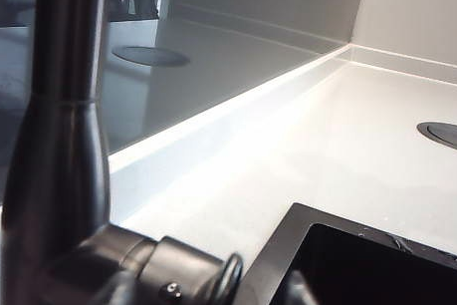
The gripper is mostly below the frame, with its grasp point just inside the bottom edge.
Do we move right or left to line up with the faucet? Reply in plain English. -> Left, judging by the image.
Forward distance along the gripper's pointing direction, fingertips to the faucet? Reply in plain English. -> Roughly 5.0cm.
